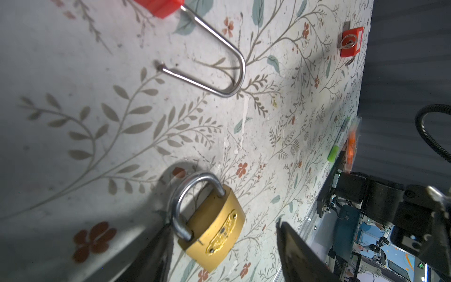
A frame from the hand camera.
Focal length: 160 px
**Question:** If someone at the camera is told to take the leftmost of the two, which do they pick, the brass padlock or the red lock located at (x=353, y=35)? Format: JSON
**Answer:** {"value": "the brass padlock"}

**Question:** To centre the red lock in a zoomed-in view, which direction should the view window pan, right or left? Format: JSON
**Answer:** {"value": "right"}

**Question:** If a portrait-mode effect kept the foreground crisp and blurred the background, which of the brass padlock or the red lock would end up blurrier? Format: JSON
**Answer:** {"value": "the red lock"}

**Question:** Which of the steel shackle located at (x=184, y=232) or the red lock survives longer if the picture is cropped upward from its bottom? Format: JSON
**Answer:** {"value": "the red lock"}

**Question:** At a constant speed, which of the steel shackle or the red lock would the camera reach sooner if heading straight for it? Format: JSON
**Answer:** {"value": "the steel shackle"}

